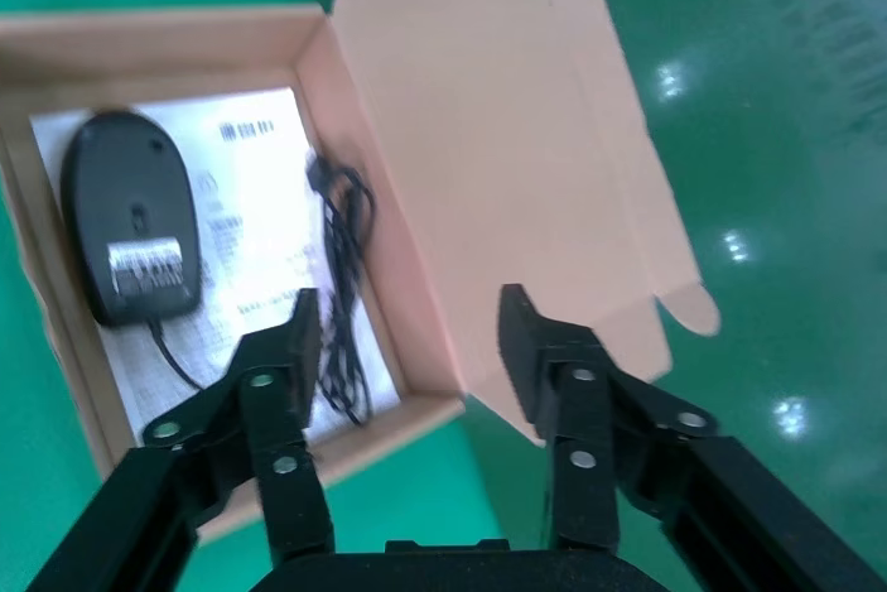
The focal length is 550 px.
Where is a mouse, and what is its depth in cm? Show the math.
Pixel: (128, 207)
Opposite edges: (105, 111), (154, 321)
Span in the image = √((154 - 105)² + (321 - 111)²) = 216 px
True span ≈ 10.4 cm
Depth = focal length · true span / span in the image = 550 · 10.4 / 216 = 26.5 cm
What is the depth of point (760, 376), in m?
0.510
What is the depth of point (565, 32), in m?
0.372
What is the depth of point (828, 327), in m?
0.576
